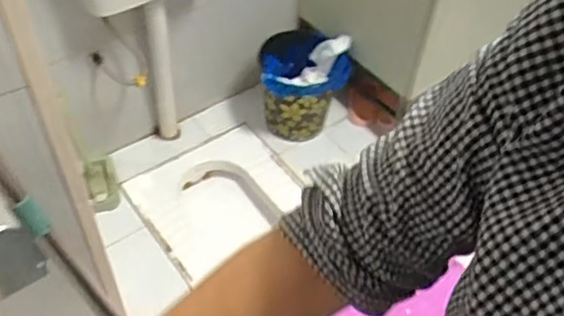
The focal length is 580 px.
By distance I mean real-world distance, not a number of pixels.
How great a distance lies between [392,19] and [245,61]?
0.460 m

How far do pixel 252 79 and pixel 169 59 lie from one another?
0.394 metres

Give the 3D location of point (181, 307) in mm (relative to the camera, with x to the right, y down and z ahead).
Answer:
(-70, 104, 408)

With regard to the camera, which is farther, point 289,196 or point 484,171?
point 289,196

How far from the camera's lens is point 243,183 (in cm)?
173.7

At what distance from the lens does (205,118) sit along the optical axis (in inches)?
72.14

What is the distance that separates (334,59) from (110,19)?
63.7 cm

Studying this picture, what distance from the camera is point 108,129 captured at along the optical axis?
5.285 ft

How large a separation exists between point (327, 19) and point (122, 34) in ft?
2.082

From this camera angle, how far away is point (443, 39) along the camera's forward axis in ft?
4.876

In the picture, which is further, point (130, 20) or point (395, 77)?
point (395, 77)

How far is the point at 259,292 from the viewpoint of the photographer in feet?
1.313

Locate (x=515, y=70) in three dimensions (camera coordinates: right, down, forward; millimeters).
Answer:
(103, -39, 259)

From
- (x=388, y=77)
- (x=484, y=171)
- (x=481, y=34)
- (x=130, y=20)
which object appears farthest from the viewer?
(x=388, y=77)

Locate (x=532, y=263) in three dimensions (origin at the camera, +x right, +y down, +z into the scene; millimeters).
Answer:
(103, 44, 240)

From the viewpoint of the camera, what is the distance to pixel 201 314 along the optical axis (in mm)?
402

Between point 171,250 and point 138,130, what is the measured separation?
38.1 centimetres

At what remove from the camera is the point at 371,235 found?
337mm

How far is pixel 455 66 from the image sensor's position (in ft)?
5.205

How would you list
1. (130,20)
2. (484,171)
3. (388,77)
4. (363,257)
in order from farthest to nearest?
(388,77)
(130,20)
(363,257)
(484,171)

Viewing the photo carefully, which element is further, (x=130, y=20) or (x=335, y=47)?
(x=335, y=47)

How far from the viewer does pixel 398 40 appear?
175.4 centimetres

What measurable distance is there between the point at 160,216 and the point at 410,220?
1.377m
